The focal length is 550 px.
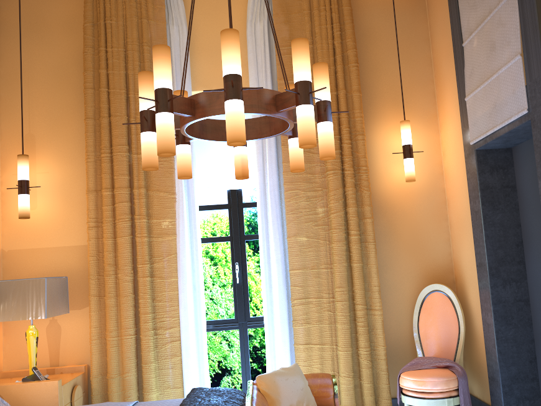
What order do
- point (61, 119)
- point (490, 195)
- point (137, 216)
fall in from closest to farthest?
point (490, 195), point (137, 216), point (61, 119)

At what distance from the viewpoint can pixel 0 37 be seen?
16.4 ft

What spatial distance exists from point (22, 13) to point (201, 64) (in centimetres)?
167

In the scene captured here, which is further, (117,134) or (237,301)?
(237,301)

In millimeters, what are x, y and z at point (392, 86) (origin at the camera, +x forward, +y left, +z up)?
(5030, -1114, 1070)

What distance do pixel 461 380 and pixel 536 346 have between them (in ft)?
1.96

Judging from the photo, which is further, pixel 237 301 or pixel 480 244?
pixel 237 301

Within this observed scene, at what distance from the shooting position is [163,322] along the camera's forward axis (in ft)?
15.0

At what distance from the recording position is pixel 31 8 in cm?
503

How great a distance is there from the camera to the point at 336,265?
4.61m

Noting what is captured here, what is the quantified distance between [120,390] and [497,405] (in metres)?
2.92

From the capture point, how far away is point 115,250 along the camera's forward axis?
4620mm

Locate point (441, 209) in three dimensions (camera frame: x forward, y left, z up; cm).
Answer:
(490, -153, -6)

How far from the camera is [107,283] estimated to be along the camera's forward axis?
454 cm

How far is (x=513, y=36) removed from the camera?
3.43 meters

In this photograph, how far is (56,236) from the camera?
4.80 m

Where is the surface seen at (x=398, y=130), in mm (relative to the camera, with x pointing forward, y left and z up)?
(4983, -1166, 660)

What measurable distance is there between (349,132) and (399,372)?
205 centimetres

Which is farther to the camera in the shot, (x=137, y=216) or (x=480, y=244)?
(x=137, y=216)

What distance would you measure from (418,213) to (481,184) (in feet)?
2.81

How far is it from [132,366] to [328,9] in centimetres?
347

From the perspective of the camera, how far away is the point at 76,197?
4.84 m

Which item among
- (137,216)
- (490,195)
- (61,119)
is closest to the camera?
(490,195)
